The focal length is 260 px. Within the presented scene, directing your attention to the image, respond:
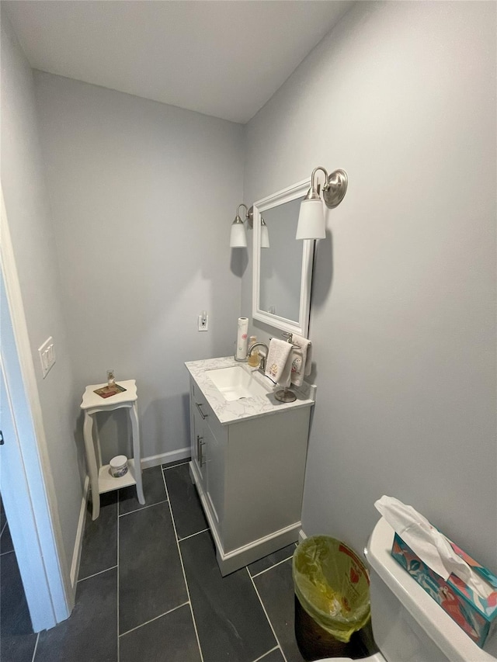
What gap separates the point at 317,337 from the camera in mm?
1214

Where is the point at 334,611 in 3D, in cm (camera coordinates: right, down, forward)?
(35, 116, 106)

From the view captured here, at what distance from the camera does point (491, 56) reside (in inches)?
23.1

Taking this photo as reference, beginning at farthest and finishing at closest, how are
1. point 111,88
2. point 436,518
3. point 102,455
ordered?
1. point 102,455
2. point 111,88
3. point 436,518

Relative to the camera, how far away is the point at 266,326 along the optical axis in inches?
64.5

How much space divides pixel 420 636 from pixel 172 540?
1225 millimetres

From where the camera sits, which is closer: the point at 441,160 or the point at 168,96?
the point at 441,160

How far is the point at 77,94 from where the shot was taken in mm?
1333

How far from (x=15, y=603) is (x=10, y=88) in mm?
2129

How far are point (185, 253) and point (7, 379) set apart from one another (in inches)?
46.6

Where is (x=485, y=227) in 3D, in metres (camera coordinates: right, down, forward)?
(0.57, -0.25, 0.62)

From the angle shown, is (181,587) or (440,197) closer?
(440,197)

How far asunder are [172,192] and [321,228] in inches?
42.8

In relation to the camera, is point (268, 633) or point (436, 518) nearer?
point (436, 518)

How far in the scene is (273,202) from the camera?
145 cm

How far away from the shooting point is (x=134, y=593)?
3.88ft

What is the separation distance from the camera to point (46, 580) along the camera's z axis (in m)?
1.03

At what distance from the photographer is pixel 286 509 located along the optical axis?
4.50ft

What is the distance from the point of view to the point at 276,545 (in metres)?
1.38

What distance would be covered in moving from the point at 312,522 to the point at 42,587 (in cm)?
119

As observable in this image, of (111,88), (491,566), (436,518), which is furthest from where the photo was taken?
(111,88)

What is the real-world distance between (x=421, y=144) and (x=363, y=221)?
0.83 feet

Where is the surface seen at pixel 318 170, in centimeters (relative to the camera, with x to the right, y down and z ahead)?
(29, -66, 107)
